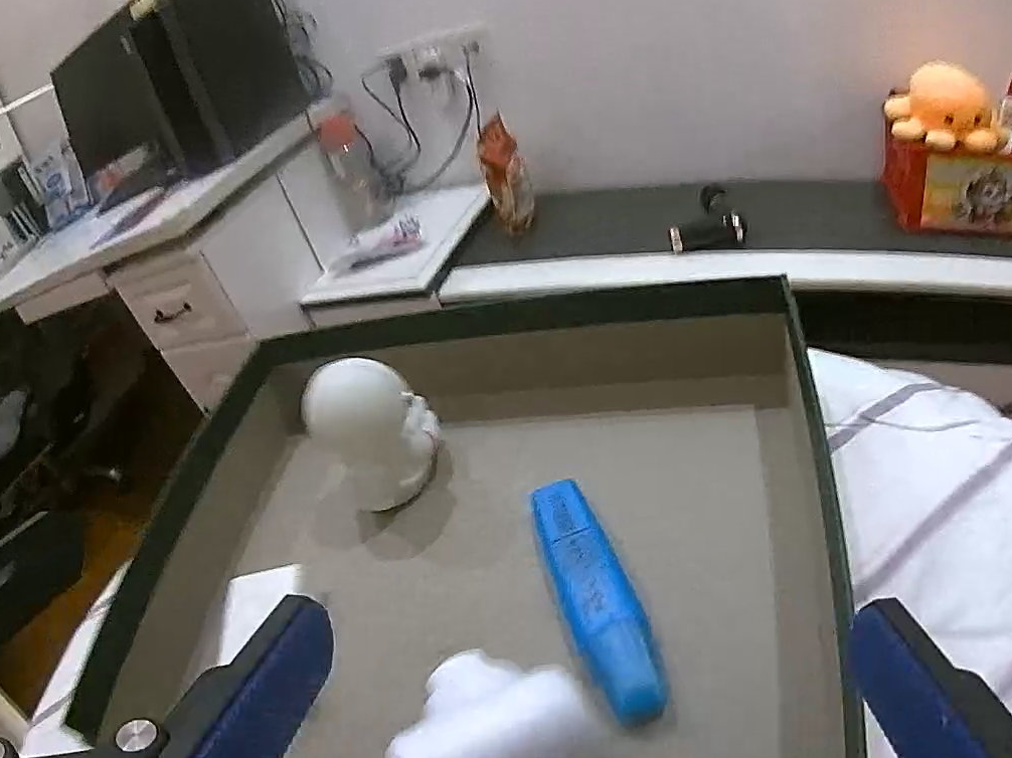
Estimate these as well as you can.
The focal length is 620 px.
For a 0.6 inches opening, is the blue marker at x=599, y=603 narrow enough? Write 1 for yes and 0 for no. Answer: 0
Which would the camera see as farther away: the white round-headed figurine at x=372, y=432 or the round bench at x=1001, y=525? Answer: The white round-headed figurine is further.
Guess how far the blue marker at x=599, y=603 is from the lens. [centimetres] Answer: Its depth is about 20.6 centimetres.
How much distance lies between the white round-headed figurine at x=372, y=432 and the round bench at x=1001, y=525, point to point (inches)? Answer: I'd say 10.3 inches.
